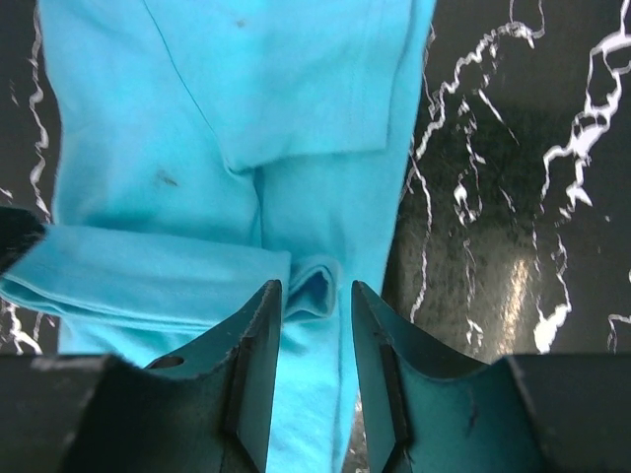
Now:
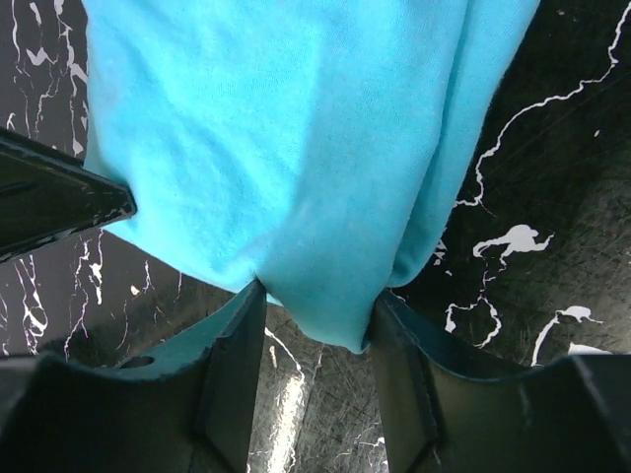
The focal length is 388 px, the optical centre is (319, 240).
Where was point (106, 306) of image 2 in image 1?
out of view
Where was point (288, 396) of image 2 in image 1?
out of view
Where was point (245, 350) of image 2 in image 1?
on the gripper
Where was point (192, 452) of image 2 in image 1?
on the gripper
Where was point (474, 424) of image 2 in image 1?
on the gripper
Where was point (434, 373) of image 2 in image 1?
on the gripper
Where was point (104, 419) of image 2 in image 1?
on the gripper
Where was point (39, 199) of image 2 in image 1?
out of view
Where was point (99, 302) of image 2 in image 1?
out of view
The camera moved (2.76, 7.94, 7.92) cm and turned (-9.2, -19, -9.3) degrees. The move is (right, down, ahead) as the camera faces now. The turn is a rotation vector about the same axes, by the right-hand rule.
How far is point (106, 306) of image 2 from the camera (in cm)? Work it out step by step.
In image 1: out of view, so can't triangulate
Depth by eye: about 22.7 cm
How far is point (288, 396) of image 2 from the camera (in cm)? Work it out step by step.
In image 1: out of view, so can't triangulate
Depth by eye: about 18.4 cm
